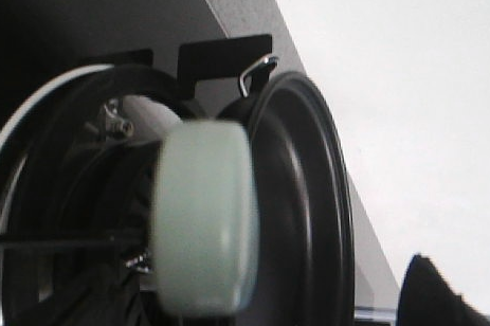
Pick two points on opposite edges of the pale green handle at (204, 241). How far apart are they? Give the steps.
Real span ≈ 4.6 cm
Opposite edges: (204, 121), (204, 317)
Span in the image = 317 − 121 = 196 px
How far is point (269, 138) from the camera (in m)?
0.246
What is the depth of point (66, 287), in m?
0.093
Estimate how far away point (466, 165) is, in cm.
62.3
